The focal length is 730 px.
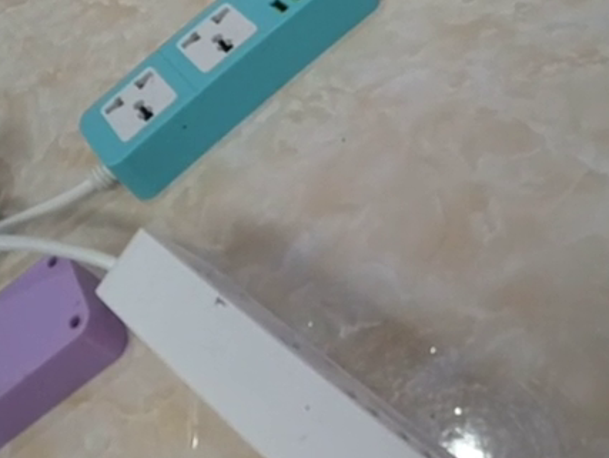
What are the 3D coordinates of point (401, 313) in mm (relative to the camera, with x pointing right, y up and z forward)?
(37, -32, 274)

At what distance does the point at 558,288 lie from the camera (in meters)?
0.255

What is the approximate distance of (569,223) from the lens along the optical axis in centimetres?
26.5

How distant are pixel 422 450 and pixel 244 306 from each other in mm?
84

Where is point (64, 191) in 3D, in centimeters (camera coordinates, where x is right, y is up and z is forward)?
(-12.9, 2.0, 38.4)

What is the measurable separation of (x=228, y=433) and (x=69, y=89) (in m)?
0.249

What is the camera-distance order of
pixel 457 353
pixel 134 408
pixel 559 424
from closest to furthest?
1. pixel 559 424
2. pixel 457 353
3. pixel 134 408

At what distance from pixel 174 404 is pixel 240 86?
0.150 m

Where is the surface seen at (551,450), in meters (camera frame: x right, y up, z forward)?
(0.082, -0.074, 0.228)

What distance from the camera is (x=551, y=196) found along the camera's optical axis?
0.898 ft

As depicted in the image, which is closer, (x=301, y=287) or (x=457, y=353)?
(x=457, y=353)

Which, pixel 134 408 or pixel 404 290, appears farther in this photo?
pixel 134 408

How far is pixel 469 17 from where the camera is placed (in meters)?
0.334

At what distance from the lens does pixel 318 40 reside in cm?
35.2

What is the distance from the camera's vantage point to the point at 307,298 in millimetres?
294

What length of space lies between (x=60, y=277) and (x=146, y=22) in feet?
0.624

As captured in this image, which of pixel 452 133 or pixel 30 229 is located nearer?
pixel 452 133

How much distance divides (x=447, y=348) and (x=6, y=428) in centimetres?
19.8

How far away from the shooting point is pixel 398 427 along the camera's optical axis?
0.701ft

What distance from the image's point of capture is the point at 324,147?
328 mm

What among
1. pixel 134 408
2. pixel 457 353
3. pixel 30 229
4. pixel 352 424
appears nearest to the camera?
pixel 352 424

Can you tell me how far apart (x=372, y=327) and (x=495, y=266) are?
0.052 meters

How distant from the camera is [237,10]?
35.2 centimetres
